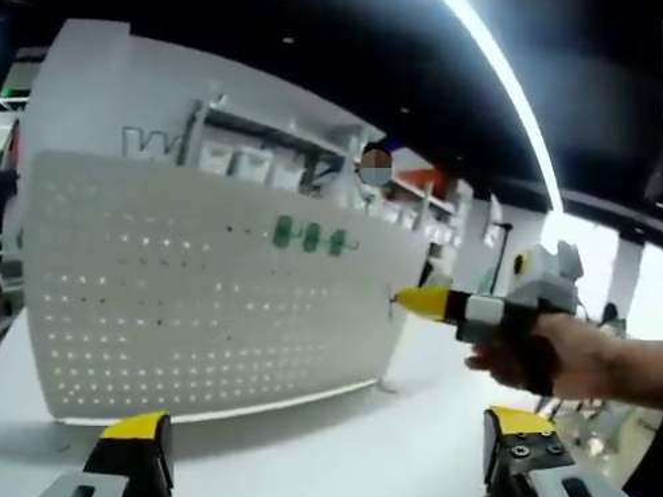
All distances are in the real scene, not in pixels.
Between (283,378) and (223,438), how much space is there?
0.495 ft

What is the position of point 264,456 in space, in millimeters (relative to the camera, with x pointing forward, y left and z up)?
(331, 99, -303)

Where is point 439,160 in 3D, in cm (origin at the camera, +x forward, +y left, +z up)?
(440.9, -178.8, 150.8)

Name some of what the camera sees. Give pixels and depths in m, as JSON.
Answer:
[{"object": "white pegboard mounting plate", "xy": [199, 302], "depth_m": 0.337}, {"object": "white table", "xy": [293, 490], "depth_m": 0.276}]

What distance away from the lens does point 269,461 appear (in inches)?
12.69

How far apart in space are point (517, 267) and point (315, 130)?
3268mm

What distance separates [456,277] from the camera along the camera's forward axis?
489.0cm

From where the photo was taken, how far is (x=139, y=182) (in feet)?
0.853

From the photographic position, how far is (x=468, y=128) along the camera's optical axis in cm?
327.1

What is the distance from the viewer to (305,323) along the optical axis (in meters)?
0.457

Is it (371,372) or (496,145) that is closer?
(371,372)

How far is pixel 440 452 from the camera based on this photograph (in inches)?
15.95

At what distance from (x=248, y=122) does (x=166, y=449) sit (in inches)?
99.40

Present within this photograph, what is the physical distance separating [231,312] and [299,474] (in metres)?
0.256

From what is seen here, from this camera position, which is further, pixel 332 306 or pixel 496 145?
pixel 496 145

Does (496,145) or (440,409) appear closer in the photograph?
(440,409)

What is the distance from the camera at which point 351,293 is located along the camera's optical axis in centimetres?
50.6

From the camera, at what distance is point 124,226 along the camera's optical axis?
25.9 cm
